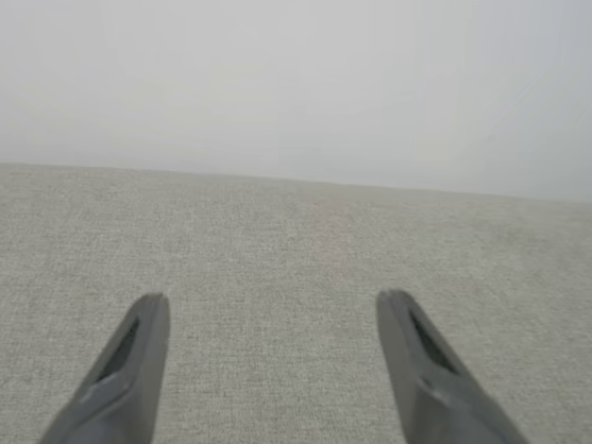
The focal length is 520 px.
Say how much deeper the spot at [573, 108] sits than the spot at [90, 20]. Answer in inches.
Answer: 5.3 inches
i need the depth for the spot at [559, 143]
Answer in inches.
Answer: 26.9 inches
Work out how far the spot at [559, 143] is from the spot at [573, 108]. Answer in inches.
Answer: 1.8 inches
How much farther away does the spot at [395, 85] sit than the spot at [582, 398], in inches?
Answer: 13.6 inches
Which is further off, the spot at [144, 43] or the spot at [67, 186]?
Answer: the spot at [144, 43]
